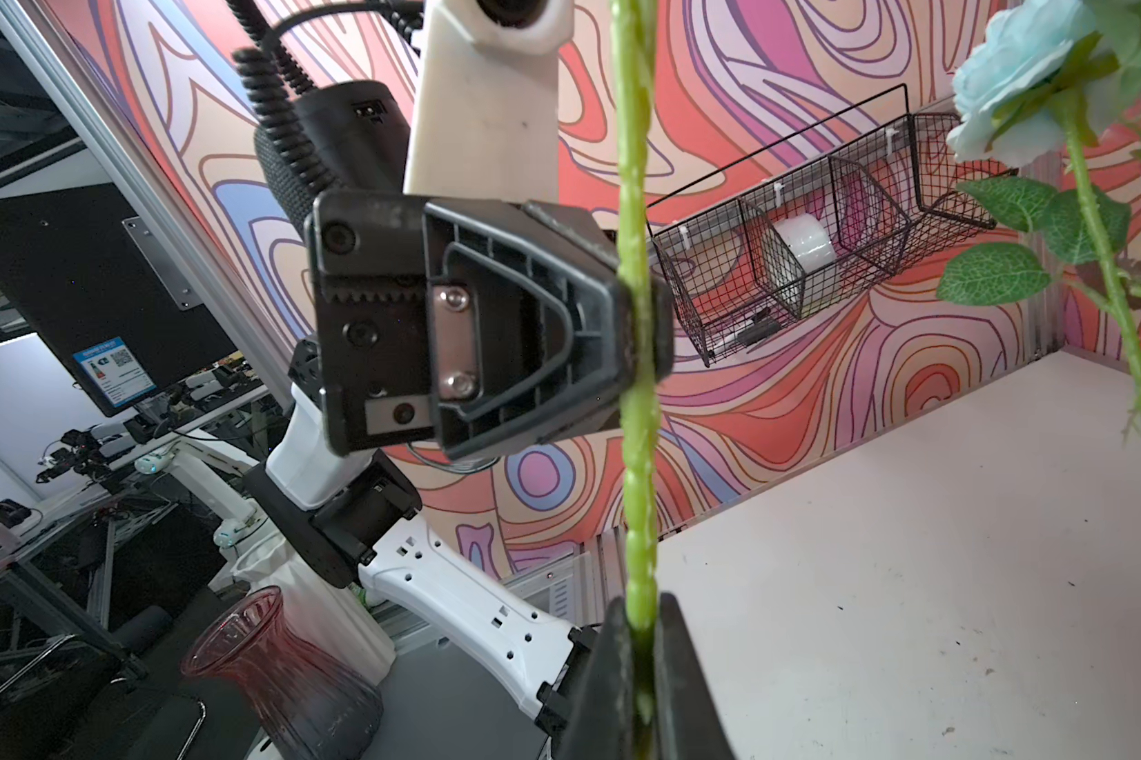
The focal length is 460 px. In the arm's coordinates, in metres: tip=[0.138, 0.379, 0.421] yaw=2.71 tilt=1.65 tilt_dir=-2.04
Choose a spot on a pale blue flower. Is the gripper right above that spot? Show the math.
Pale blue flower: at (1032, 34)
Where the gripper would land: below the image
Offset right in the image ≈ 0.190 m
Offset up in the image ≈ 0.138 m
Image right, in the arm's axes = (cos(yaw), sin(yaw)) = (cos(2.71), sin(2.71)) = (-0.908, 0.418)
Image up, in the arm's axes = (-sin(yaw), cos(yaw)) = (-0.418, -0.908)
Move = offset right * image right + offset up * image up = 0.190 * (-0.908, 0.418) + 0.138 * (-0.418, -0.908) = (-0.230, -0.046) m
Target = tip + move = (0.138, 0.379) + (-0.230, -0.046) = (-0.092, 0.333) m
Length of the move = sqrt((-0.230)^2 + (-0.046)^2) = 0.235 m
Lined up (within 0.02 m)? 0.235 >= 0.02, so no
